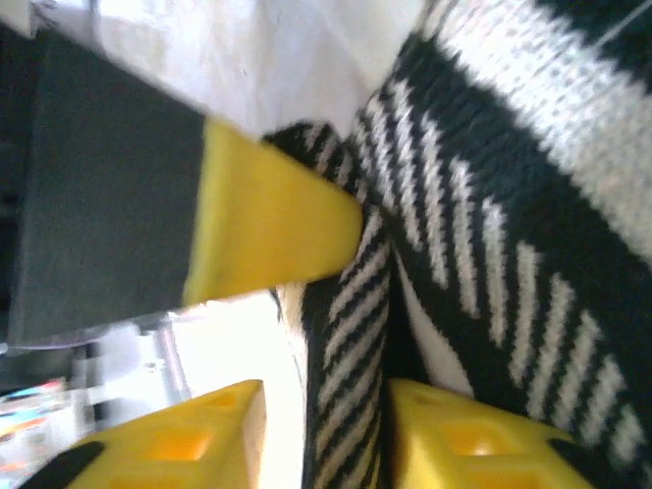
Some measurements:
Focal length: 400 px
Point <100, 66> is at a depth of 69 mm.
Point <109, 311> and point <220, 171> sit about 32 mm from each other.
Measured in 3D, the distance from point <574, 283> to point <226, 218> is 62 mm.
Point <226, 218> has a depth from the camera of 74 mm.
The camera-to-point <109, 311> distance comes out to 72 mm.
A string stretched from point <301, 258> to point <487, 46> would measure 56 mm.
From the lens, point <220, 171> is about 72 mm away.
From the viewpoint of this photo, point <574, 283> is 68 mm away.
